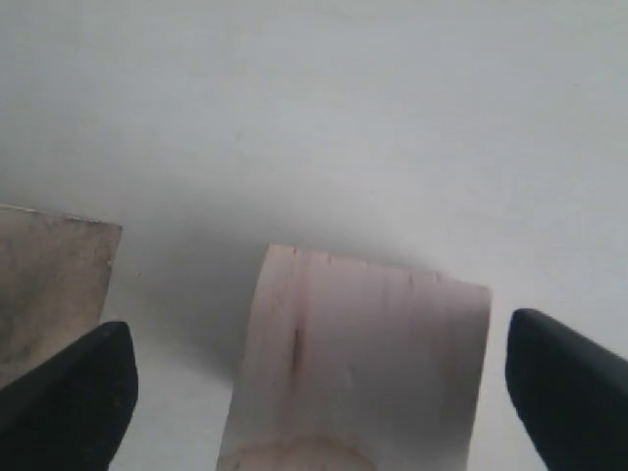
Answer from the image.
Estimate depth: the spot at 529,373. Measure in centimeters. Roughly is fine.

about 11 cm

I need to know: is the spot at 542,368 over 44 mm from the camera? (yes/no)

yes

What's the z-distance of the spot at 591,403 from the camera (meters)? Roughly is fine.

about 0.09 m

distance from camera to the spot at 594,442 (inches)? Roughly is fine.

about 3 in

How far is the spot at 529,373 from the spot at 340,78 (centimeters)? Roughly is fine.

about 13 cm

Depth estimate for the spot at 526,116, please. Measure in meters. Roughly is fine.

about 0.18 m

